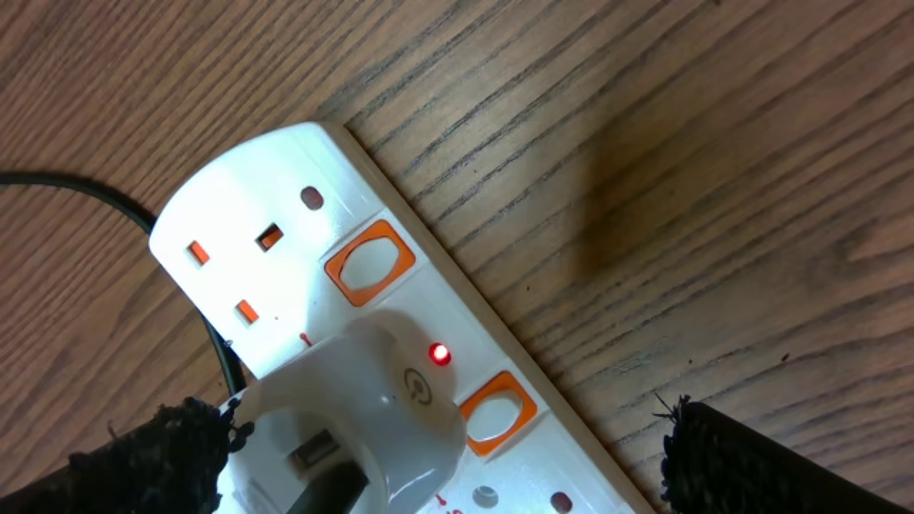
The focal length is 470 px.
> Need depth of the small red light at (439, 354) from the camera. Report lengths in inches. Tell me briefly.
Roughly 5 in.
